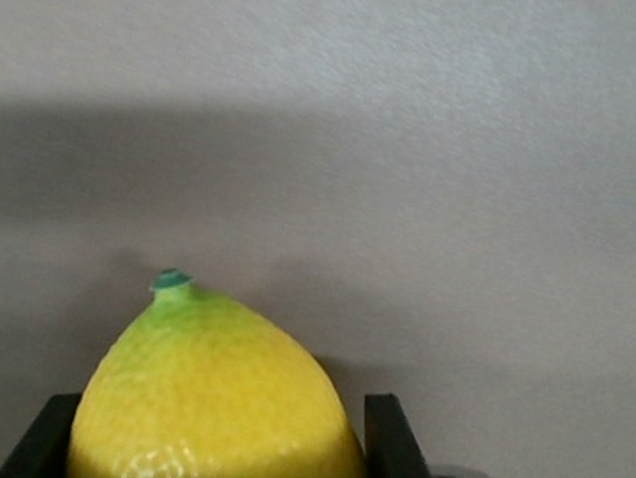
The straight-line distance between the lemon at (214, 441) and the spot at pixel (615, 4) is 5 inches.
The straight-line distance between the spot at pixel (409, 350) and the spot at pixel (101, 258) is 3 inches.
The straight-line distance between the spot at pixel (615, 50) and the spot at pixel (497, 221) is 2 inches.
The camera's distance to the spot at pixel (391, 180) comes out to 7 inches.
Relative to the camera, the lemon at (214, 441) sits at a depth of 5 inches.
